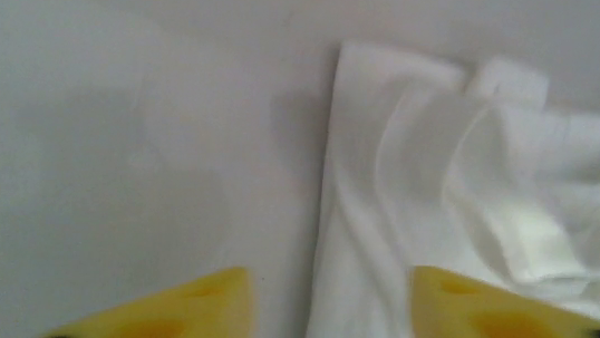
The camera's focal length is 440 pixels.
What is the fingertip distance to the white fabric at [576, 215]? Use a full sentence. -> The distance separating the white fabric at [576, 215] from the fingertips is 8.1 inches.
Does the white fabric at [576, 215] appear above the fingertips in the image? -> Yes.
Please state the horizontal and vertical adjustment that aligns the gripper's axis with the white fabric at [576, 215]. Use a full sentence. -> The sideways and vertical offset from the gripper's axis to the white fabric at [576, 215] is 5.5 inches to the right and 3.1 inches down.
